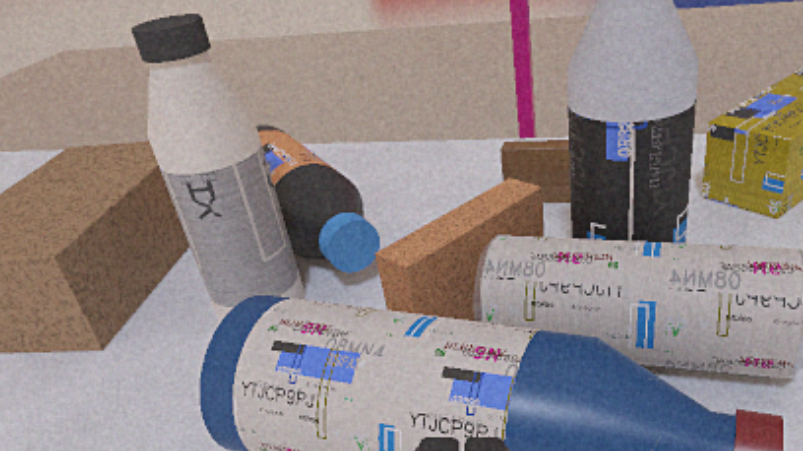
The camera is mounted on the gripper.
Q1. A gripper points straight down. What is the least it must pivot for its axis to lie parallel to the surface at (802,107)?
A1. roughly 90 deg

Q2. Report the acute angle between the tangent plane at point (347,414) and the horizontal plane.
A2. roughly 59 deg

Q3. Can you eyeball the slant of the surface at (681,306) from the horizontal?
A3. roughly 55 deg

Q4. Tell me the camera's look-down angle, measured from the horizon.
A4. roughly 27 deg

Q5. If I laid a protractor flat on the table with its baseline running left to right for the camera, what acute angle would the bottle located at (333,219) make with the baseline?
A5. roughly 62 deg

